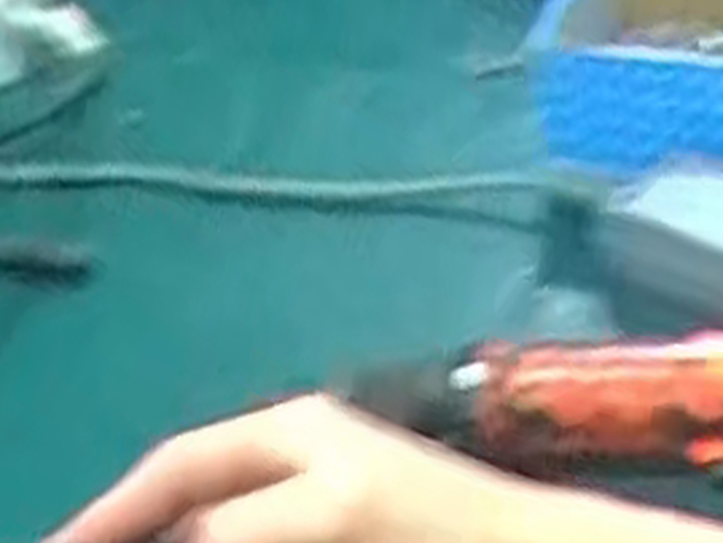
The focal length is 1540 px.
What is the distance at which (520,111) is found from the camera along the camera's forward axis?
0.661 metres

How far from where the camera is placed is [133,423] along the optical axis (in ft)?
2.044

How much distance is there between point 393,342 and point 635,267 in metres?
0.105

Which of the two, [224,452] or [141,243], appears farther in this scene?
[141,243]

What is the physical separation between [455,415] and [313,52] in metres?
0.312

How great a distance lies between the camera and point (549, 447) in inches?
20.61

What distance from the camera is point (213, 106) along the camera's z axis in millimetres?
837

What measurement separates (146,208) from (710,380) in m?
0.291

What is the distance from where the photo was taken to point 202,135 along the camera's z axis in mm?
841

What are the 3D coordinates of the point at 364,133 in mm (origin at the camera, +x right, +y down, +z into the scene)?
(2, -67, 752)

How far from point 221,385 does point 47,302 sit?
0.087 metres

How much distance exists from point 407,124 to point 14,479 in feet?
0.806

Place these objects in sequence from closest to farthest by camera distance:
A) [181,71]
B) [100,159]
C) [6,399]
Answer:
1. [6,399]
2. [100,159]
3. [181,71]

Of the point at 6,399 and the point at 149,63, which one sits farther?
the point at 149,63

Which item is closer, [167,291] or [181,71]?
[167,291]

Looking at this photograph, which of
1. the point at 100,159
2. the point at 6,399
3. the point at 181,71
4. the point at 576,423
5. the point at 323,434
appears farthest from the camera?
the point at 181,71

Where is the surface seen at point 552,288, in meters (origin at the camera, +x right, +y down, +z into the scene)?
(0.078, 0.007, 0.621)

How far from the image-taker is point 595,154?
2.100 ft

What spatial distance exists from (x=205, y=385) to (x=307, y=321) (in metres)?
0.050

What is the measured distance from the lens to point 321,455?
441 millimetres

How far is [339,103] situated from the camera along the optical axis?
0.768 meters

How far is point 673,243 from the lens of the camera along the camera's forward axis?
58.1 cm

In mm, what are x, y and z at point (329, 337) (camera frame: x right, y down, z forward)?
(-13, 27, 635)
